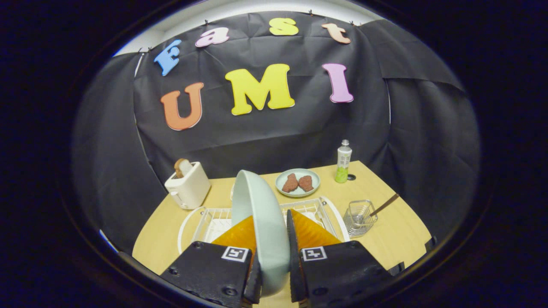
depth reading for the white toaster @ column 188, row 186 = 18 inches
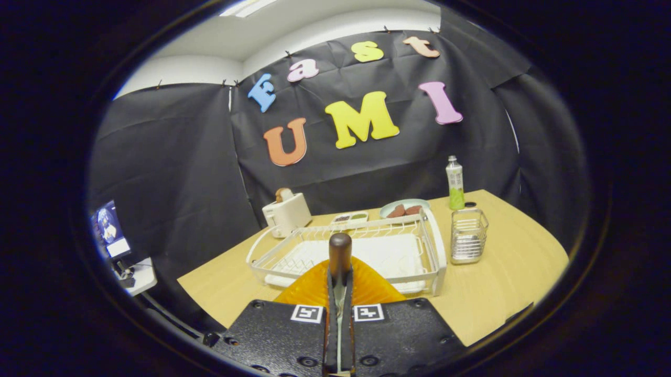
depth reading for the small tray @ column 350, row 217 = 29 inches
